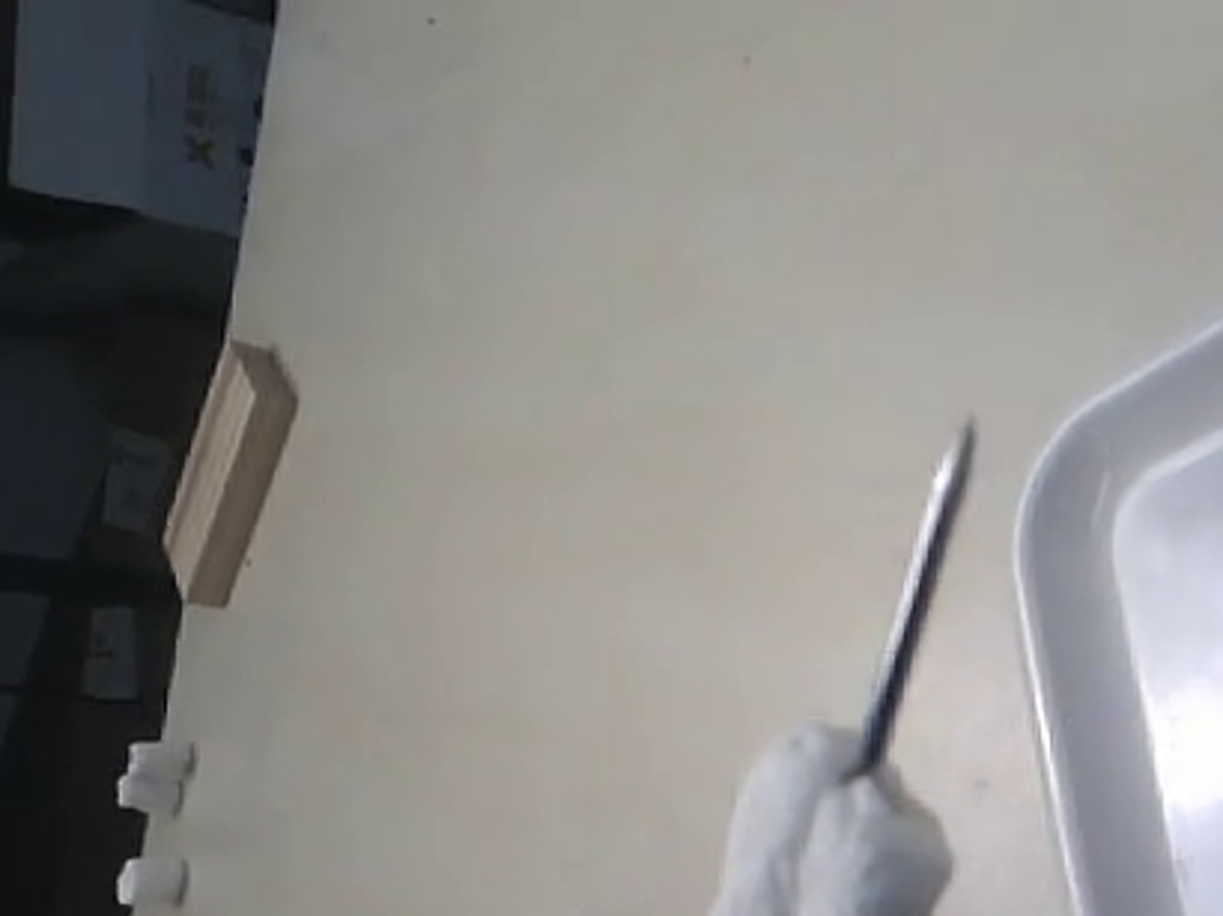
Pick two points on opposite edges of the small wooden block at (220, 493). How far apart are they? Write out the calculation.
True size ≈ 12.4 cm
Opposite edges: (185, 601), (269, 349)
Size in the image = √((269 - 185)² + (601 - 349)²) = 266 px
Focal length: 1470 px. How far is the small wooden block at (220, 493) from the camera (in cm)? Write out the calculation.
Depth = focal length · true size / size in the image = 1470 · 12.4 / 266 = 68.5 cm
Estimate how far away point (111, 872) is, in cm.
160.6
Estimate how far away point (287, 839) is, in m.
0.602
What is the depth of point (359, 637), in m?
0.569
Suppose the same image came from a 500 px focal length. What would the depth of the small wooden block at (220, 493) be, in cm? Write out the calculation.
Depth = focal length · true size / size in the image = 500 · 12.4 / 266 = 23.3 cm
